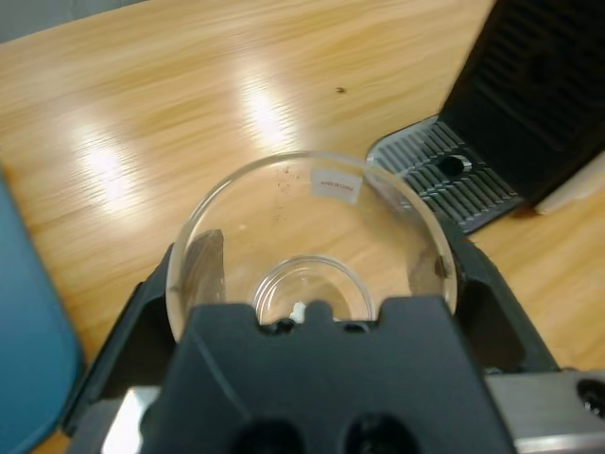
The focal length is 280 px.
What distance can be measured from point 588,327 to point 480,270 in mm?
140

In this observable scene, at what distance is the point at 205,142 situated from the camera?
21.5 cm

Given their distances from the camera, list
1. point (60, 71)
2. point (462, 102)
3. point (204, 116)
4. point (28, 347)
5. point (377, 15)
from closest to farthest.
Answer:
point (28, 347), point (462, 102), point (204, 116), point (60, 71), point (377, 15)

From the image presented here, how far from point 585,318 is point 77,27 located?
50.6cm

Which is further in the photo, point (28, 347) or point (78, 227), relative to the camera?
point (78, 227)

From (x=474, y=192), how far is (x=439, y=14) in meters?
0.276

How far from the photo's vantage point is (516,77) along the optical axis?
142 millimetres

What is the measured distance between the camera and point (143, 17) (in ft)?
0.968

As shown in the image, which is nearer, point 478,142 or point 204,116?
point 478,142

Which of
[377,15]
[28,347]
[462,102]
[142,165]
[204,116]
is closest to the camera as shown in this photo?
[28,347]

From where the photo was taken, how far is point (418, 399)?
0.042 m

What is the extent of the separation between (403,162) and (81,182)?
218 millimetres

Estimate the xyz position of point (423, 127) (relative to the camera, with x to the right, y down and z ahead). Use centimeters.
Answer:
(7.7, -8.0, 19.0)

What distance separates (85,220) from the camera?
18.0 centimetres

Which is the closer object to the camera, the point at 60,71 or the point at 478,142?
the point at 478,142

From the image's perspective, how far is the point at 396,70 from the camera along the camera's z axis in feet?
0.861

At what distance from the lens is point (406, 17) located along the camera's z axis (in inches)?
12.16

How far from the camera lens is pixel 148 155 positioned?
207mm

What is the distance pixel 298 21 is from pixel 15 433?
0.393 meters

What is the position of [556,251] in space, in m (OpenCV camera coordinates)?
(0.160, 0.004, 0.180)

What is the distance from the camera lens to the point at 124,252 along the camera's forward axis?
0.562 feet

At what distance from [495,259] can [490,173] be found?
5.4 cm

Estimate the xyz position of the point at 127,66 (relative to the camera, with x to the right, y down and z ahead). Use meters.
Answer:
(-0.167, -0.164, 0.255)
